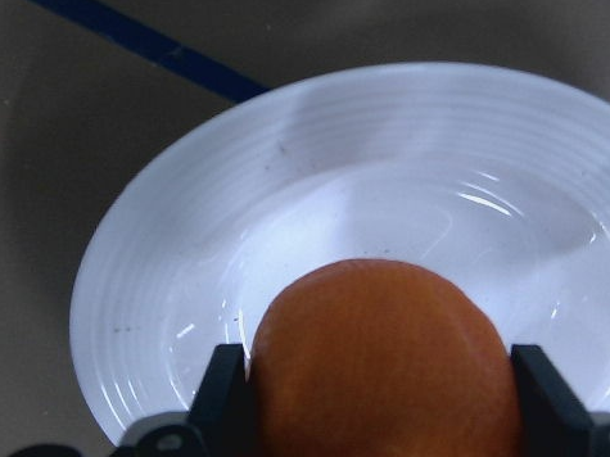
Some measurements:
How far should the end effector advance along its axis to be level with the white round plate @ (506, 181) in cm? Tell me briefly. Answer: 3.6 cm or so.
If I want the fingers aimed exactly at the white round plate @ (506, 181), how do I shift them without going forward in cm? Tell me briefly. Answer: 4.5 cm right and 4.7 cm up.
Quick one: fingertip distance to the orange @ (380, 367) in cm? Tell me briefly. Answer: 3.8 cm from the fingertips.
